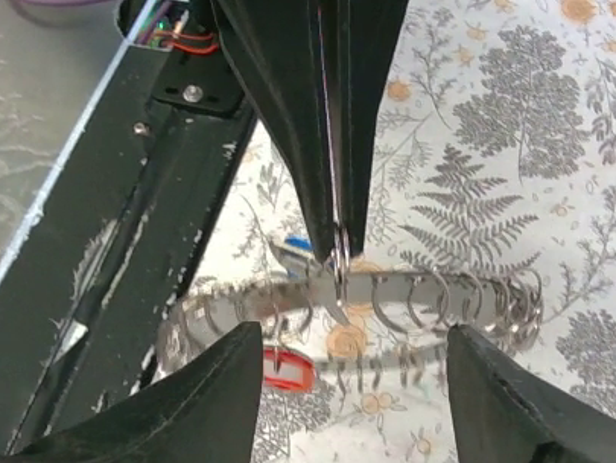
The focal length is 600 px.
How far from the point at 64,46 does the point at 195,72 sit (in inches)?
4.77

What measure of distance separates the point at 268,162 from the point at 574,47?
27.8 centimetres

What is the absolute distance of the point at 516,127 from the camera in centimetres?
46.3

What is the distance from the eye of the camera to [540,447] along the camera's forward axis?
73 mm

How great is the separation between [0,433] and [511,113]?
0.426 metres

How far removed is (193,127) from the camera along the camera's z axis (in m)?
0.480

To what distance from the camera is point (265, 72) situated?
0.139 m

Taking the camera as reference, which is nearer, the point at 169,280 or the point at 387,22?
the point at 387,22

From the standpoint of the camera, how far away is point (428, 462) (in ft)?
1.153

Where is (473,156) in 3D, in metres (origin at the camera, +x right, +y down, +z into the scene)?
(0.127, -0.058, 0.452)

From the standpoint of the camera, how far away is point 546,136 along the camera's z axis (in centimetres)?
45.6

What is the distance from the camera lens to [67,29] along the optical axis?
1.759ft

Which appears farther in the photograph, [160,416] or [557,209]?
[557,209]

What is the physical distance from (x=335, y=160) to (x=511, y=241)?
0.979 ft

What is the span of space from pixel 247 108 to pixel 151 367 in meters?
0.215

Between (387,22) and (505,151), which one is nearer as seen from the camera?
(387,22)

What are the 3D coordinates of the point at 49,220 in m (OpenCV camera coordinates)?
(-0.186, -0.008, 0.447)

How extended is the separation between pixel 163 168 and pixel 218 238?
0.245 ft

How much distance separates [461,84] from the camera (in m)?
0.486

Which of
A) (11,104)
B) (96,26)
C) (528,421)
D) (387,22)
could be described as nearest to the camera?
(528,421)

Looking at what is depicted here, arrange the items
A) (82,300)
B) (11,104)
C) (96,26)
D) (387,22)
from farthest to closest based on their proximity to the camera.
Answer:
(96,26) → (11,104) → (82,300) → (387,22)

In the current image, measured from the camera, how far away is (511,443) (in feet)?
0.284

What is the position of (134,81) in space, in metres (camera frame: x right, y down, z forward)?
(-0.140, -0.121, 0.504)
